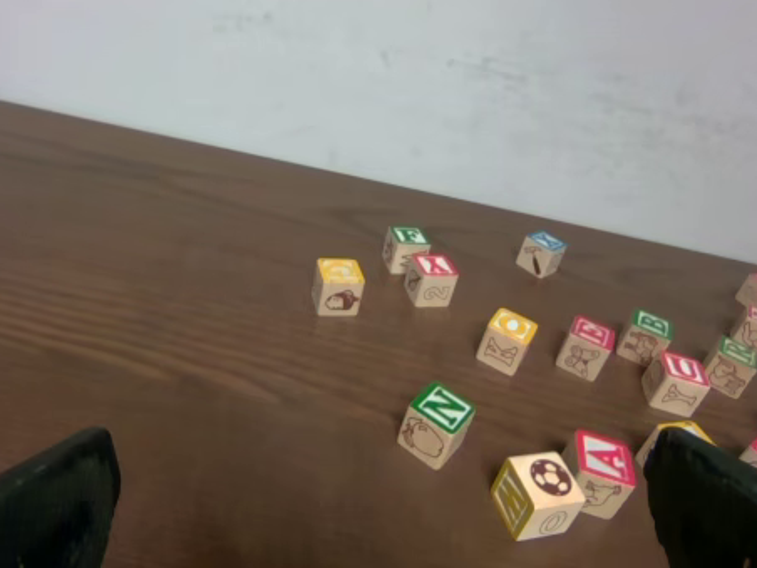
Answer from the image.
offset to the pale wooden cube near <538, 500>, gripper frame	Right: 3.0 inches, down: 5.6 inches, forward: 4.4 inches.
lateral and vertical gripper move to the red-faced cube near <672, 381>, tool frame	Right: 7.9 inches, down: 6.2 inches.
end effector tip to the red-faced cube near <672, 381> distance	13.4 inches.
